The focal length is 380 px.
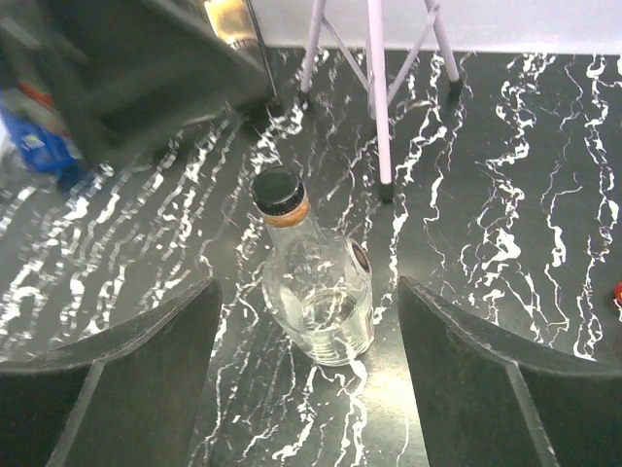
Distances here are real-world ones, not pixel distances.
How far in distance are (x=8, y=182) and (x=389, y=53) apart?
2.265ft

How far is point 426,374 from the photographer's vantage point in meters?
0.113

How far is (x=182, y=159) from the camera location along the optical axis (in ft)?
1.973

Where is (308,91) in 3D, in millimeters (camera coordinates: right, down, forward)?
(-5, -240, 627)

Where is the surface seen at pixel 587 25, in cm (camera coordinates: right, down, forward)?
(39.8, -30.5, 54.4)

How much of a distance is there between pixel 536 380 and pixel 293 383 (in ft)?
1.208

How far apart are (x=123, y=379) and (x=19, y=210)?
2.277 ft

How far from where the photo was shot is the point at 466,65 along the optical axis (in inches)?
23.47

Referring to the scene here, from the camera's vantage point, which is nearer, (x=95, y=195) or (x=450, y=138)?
(x=450, y=138)

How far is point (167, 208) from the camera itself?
55.4 cm

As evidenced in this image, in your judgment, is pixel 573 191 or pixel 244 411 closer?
pixel 244 411

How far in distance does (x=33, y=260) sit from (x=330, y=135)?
473mm

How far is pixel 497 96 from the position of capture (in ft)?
1.813

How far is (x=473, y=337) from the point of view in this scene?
0.289 feet

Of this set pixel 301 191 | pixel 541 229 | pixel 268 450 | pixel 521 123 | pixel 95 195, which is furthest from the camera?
pixel 95 195

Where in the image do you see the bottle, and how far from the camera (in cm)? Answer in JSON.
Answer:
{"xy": [316, 292], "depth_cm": 27.4}

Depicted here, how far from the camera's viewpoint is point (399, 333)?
405mm

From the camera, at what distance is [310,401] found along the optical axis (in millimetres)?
387
